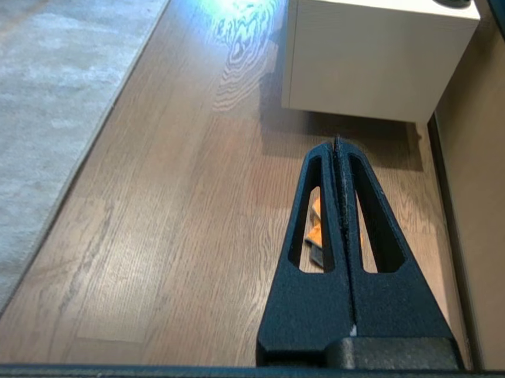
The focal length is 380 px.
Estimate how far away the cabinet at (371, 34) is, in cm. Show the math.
Real size ≈ 38.1 cm
Edge pixels: (285, 24), (466, 45)
Size in the image = √((466 - 285)² + (45 - 24)²) = 182 px
Distance from the camera = focal length · real size / size in the image = 380 · 38.1 / 182 = 79.5 cm
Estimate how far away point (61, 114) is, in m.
0.999
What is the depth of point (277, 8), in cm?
142.2
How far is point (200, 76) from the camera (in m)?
1.145
